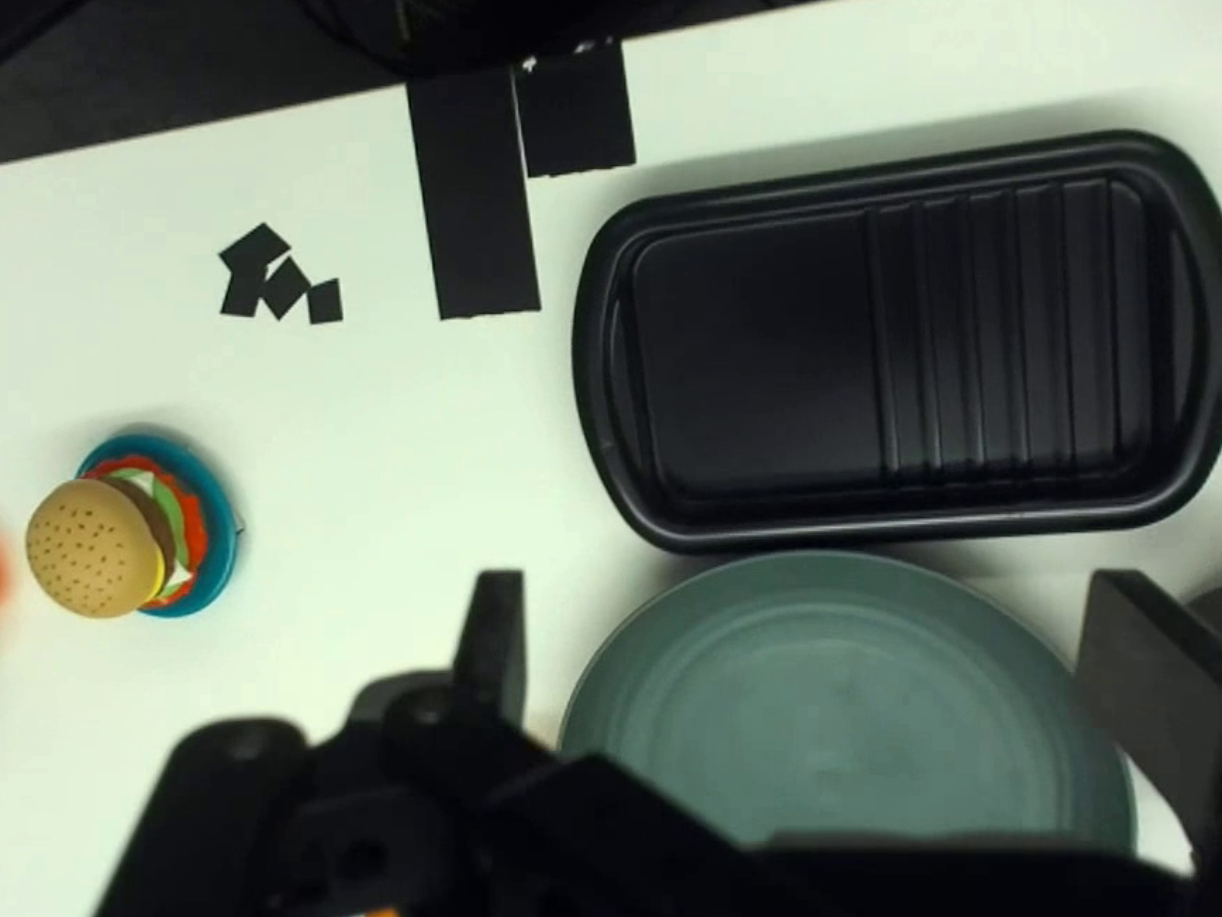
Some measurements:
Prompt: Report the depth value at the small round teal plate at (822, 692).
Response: 47.9 cm

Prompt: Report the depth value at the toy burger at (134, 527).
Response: 48.2 cm

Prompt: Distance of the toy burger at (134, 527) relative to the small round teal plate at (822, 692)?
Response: 32.9 cm

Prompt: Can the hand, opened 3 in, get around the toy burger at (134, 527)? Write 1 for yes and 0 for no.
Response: 0

